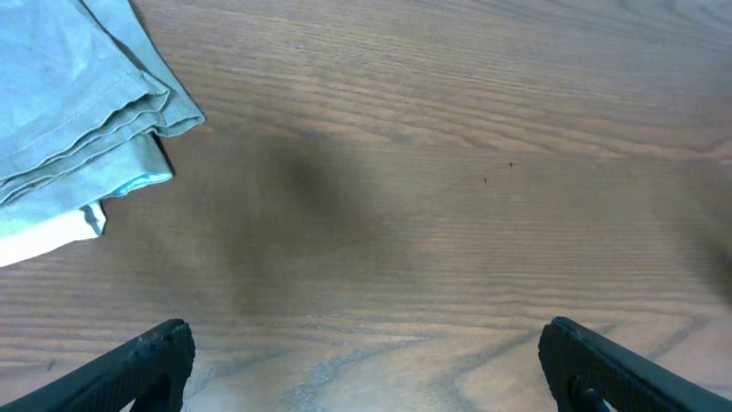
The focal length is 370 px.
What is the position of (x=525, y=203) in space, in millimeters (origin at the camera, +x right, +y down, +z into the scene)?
(155, -4, 369)

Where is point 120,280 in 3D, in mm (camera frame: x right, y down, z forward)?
(-178, 53, 264)

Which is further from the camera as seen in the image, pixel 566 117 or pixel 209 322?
pixel 566 117

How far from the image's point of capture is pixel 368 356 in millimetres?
284

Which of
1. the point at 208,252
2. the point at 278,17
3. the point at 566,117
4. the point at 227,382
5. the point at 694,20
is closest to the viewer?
the point at 227,382

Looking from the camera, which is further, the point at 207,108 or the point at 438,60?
the point at 438,60

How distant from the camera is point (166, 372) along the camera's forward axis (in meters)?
0.083

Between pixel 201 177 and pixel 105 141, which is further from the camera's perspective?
pixel 201 177

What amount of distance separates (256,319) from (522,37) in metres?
0.440

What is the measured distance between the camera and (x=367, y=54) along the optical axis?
39.1 cm

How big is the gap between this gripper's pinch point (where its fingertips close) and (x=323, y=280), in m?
0.207

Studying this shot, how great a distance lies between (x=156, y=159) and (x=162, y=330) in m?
0.237

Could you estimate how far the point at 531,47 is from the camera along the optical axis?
1.487 ft

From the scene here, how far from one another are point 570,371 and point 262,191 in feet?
0.887

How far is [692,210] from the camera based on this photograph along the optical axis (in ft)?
1.374

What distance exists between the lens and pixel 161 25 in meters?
0.346

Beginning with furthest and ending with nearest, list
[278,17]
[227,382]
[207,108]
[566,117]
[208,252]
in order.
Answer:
[566,117], [278,17], [207,108], [208,252], [227,382]

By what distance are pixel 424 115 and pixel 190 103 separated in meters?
0.218

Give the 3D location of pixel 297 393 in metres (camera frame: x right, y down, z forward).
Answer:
(-0.051, 0.133, 0.265)

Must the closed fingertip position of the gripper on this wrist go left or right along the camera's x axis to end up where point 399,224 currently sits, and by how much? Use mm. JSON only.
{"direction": "right", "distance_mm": 28}

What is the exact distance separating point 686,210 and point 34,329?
61.1cm

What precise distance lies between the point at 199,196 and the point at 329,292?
5.12 inches

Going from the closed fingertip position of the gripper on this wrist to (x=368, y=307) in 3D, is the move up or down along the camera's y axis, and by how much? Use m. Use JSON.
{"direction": "down", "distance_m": 0.047}

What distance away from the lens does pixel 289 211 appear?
31.1 centimetres

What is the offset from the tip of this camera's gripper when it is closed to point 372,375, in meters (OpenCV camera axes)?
(0.003, 0.094, 0.185)

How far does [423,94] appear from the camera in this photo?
1.274 ft

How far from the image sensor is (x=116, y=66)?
0.265 m
